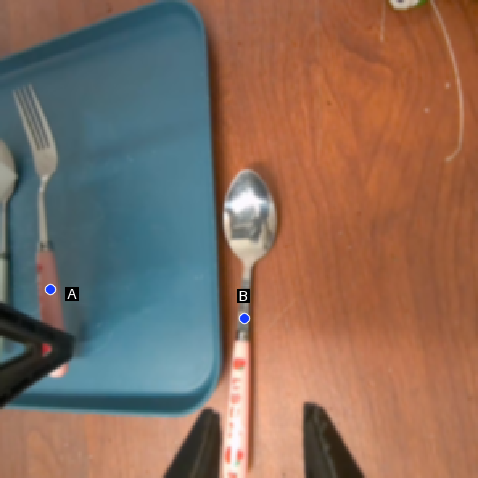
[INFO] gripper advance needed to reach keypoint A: 12.3 cm
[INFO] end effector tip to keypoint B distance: 8.9 cm
